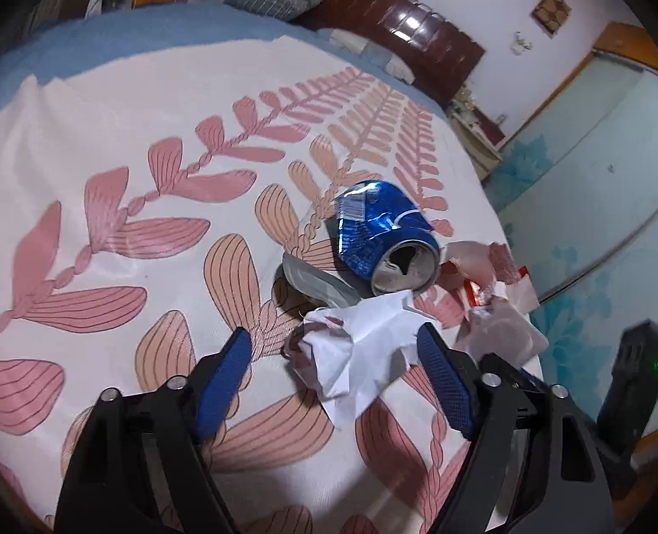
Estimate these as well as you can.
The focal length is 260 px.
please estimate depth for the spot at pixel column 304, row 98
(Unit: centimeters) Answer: 38.6 cm
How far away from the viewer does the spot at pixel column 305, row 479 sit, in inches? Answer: 3.3 in
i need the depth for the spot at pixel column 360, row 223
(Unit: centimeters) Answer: 20.1 cm
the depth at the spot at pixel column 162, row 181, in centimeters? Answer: 16.2 cm
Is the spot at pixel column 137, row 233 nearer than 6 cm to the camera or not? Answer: Nope
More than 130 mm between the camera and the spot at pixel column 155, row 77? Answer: Yep
